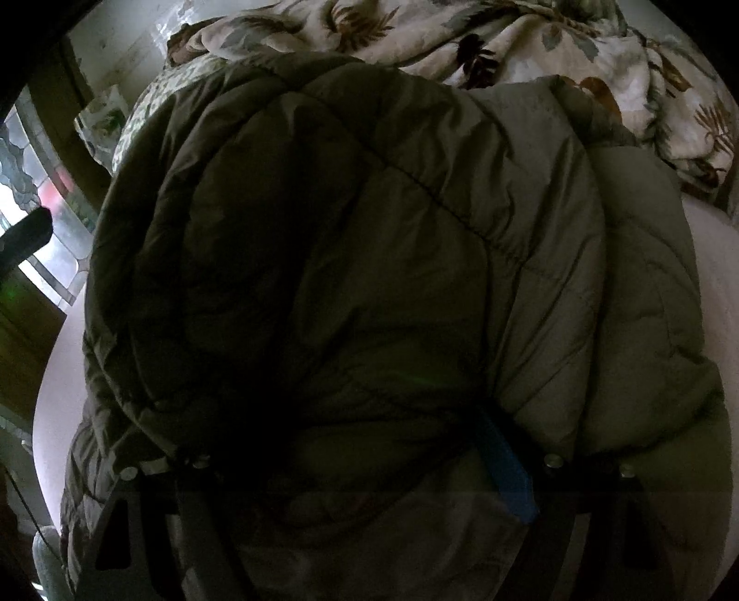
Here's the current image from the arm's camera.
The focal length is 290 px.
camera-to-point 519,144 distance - 97 millimeters
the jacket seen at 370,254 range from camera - 99 millimeters
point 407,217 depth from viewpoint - 100 millimeters
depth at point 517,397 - 95 millimeters
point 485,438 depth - 97 millimeters
